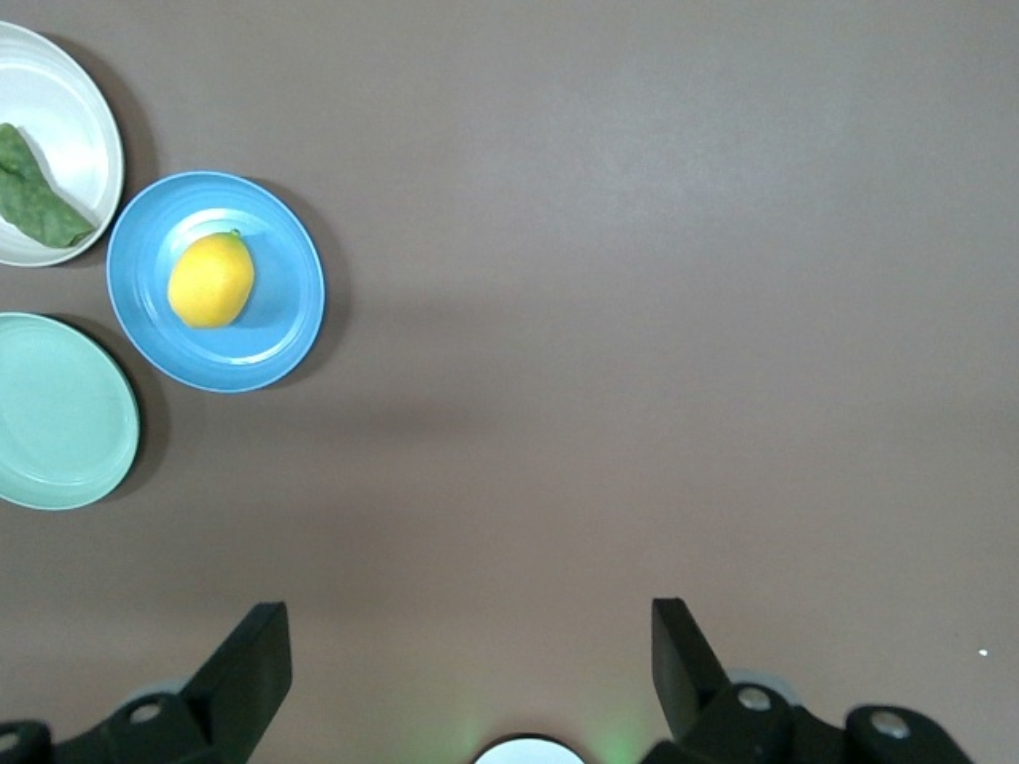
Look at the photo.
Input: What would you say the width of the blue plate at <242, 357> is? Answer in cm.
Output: Probably around 20.3 centimeters.
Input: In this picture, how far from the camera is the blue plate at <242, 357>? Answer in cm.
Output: Its depth is about 58.4 centimeters.
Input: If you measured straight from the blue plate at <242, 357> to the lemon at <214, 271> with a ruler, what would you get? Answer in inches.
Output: About 3.9 inches, straight-line.
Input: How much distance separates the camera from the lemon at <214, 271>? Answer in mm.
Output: Roughly 514 millimeters from the viewpoint.
